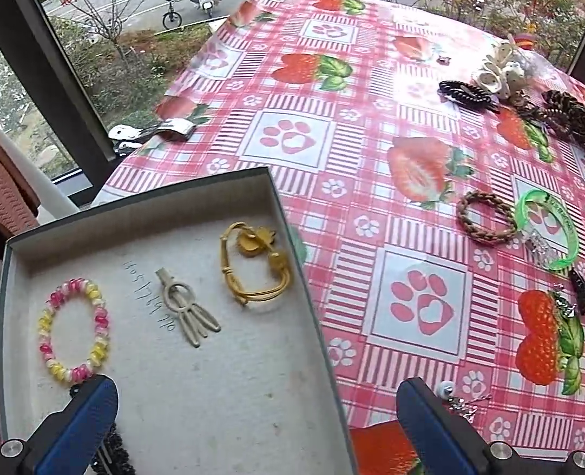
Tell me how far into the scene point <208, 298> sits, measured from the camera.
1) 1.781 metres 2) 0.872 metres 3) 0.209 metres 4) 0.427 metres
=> 3) 0.209 metres
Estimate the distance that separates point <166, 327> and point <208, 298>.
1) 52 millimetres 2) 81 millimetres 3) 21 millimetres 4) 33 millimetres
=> 4) 33 millimetres
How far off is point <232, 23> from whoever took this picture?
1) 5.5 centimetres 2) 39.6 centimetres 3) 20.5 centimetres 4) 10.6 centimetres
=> 2) 39.6 centimetres
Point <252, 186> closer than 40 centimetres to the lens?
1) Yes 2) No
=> 1) Yes
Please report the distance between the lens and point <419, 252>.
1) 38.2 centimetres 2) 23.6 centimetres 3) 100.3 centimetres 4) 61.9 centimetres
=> 2) 23.6 centimetres
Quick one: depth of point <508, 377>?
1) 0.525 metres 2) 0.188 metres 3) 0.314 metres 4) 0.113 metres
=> 2) 0.188 metres
